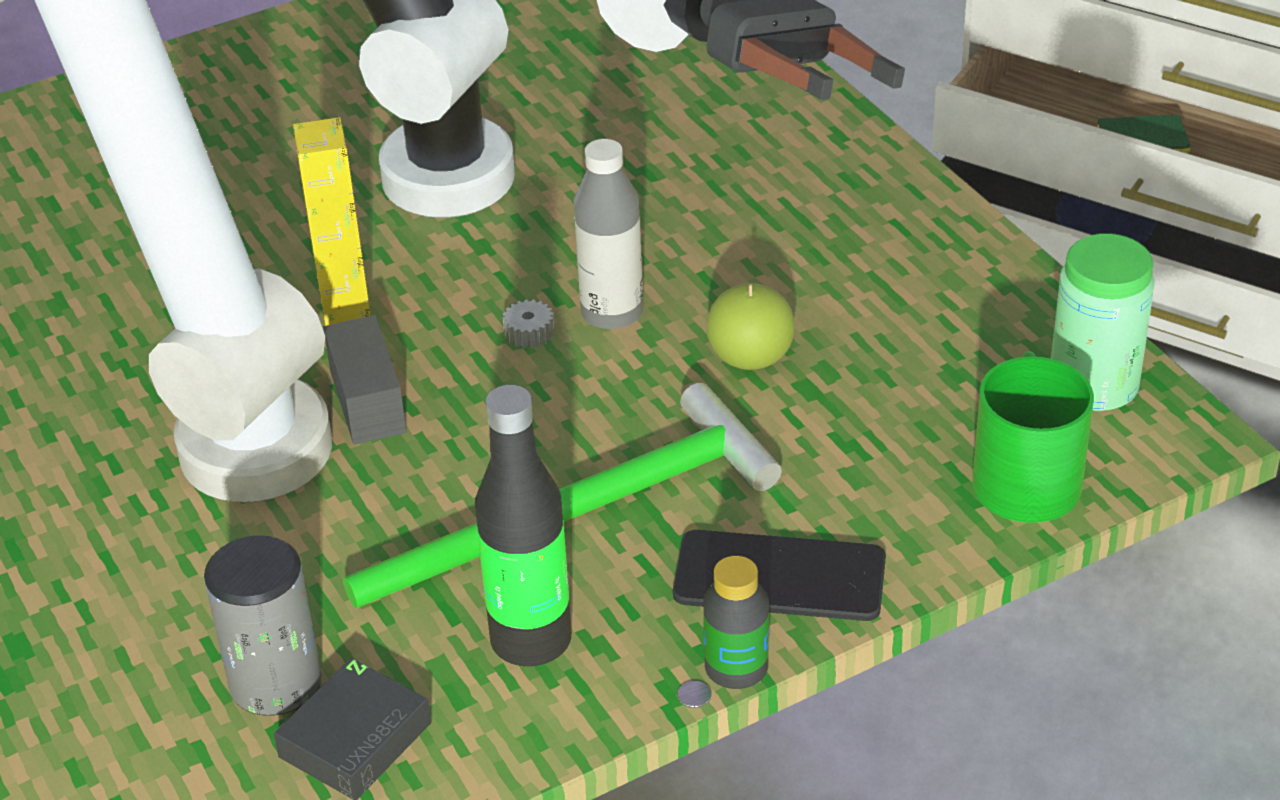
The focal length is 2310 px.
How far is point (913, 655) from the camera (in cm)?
254.0
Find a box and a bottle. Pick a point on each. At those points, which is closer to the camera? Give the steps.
Box: at (353, 728), depth ≈ 159.2 cm
Bottle: at (608, 240), depth ≈ 188.2 cm
Comparison: 159.2 < 188.2
Closer: box
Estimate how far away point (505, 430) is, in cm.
153.3
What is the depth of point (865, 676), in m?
2.519
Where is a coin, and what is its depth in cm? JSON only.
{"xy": [694, 694], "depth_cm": 163.9}
